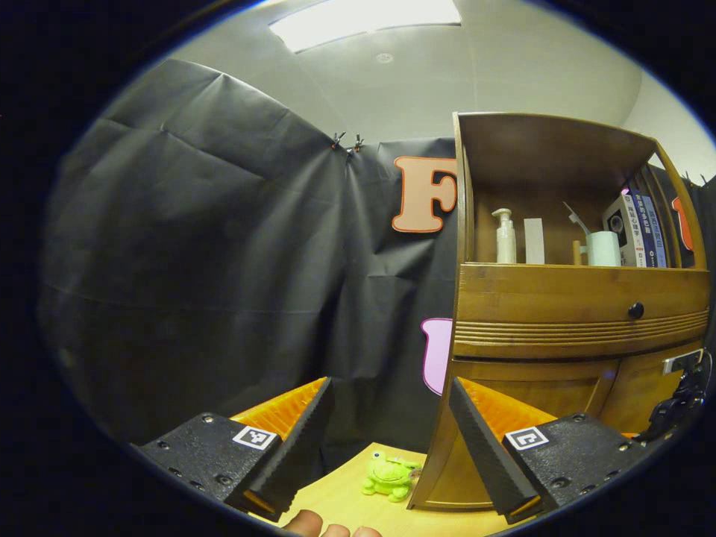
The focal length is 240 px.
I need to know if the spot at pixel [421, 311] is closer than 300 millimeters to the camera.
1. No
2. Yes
1
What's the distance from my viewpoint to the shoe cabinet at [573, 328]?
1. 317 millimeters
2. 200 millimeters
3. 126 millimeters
2
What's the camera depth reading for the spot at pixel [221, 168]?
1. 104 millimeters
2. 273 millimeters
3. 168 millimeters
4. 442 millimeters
4
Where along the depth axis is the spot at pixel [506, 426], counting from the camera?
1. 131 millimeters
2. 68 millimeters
2
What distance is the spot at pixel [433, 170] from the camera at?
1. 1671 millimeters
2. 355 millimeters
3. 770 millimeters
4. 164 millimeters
3
